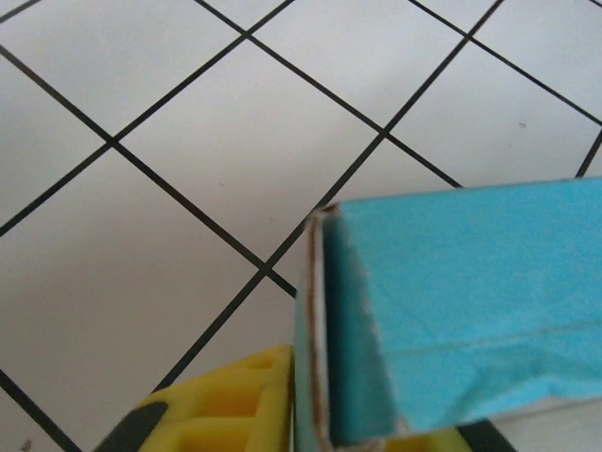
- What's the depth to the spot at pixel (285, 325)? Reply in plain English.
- Depth: 16.3 cm.
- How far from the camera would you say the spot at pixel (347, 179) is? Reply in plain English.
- About 19.1 cm.
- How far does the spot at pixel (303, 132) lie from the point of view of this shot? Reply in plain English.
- Maybe 19.8 cm.
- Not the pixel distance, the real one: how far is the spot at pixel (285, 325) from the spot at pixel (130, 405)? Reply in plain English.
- That's roughly 6.9 cm.
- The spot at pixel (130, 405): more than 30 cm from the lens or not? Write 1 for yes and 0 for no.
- 0
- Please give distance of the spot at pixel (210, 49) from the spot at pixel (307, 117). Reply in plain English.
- 6.9 cm
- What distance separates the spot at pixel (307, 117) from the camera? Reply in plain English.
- I'd estimate 20.2 cm.
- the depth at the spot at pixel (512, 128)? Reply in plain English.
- Close to 21.5 cm.
